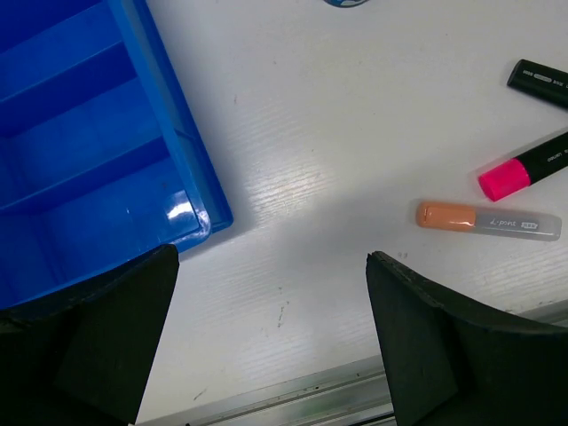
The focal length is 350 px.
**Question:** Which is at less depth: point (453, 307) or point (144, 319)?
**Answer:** The nearer one is point (453, 307).

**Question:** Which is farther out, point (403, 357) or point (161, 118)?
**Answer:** The more distant is point (161, 118).

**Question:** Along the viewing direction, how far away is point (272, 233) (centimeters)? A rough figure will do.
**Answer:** Around 33 cm.

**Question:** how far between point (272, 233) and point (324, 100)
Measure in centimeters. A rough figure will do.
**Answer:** I'd say 13 cm.

